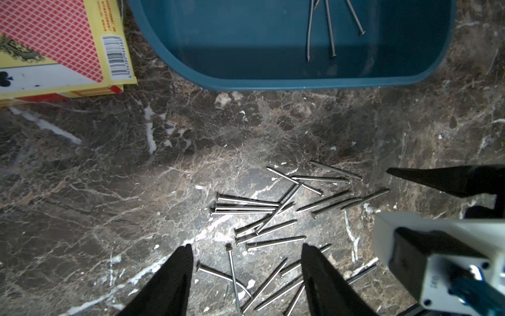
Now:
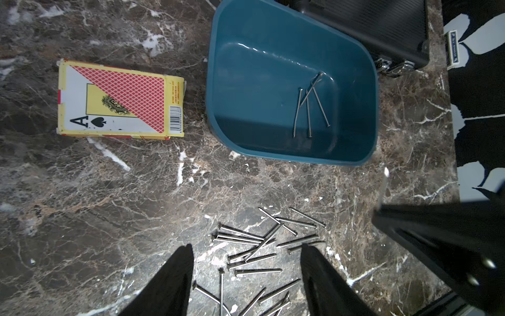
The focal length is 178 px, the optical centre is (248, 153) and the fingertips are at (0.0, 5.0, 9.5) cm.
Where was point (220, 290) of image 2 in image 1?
[231, 267]
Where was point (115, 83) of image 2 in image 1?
[9, 15]
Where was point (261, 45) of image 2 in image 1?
out of view
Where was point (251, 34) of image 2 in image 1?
out of view
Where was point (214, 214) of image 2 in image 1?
[208, 183]
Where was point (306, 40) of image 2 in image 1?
out of view
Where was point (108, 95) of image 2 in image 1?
[2, 34]
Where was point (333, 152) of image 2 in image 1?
[372, 71]
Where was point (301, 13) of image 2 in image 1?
out of view
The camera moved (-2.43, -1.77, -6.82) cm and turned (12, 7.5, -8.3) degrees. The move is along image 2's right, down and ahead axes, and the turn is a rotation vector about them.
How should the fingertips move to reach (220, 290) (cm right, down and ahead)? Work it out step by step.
In image 1: (231, 267)
Lens distortion: small
Corrected for the turn = (231, 267) rotated by (-12, -7.5, 8.3) degrees = (178, 327)
Shift in x = 178 - 220 = -42 px
Pixels from centre = 178 - 248 = -70 px
Depth = (focal length · move right - pixels from centre · move ahead) / shift = (178 · (-2.43) - (-70) · (-6.82)) / (-42) = (-432.54 - 477.4) / (-42) = -909.94 / (-42) = 21.7 cm
Right of the camera ≈ -3.3 cm
Down from the camera ≈ 15.6 cm
From the fingertips = (right, down, depth) - fingertips = (-3.3, 15.6, 21.7) - (0.0, 5.0, 9.5) = (-3.3, 10.6, 12.2) cm
If I closed now, would that point be between the fingertips? no
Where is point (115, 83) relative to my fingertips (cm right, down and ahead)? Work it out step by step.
In image 1: (9, 15)
Lens distortion: small
Corrected for the turn = (9, 15) rotated by (-12, -7.5, 8.3) degrees = (2, 15)
Shift in x = 2 - 115 = -113 px
Pixels from centre = 2 - 248 = -246 px
Depth = (focal length · move right - pixels from centre · move ahead) / shift = (178 · (-2.43) - (-246) · (-6.82)) / (-113) = (-432.54 - 1677.72) / (-113) = -2110.26 / (-113) = 18.7 cm
Right of the camera ≈ -14.0 cm
Down from the camera ≈ -6.9 cm
From the fingertips = (right, down, depth) - fingertips = (-14.0, -6.9, 18.7) - (0.0, 5.0, 9.5) = (-14.0, -11.9, 9.2) cm
If I closed now, would that point be between the fingertips? no
